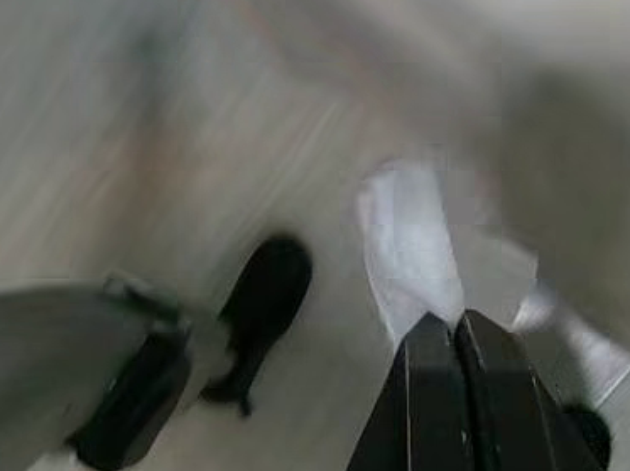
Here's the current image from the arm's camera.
So is pixel (502, 370) further from the camera than 0.2 m, would you say?
(A) Yes
(B) No
B
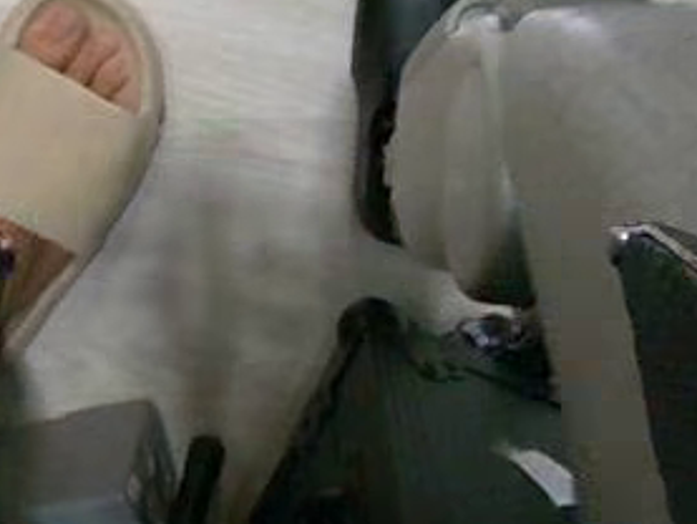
So is pixel (222, 36) further from the camera than 0.8 m, would you say?
(A) Yes
(B) No
B
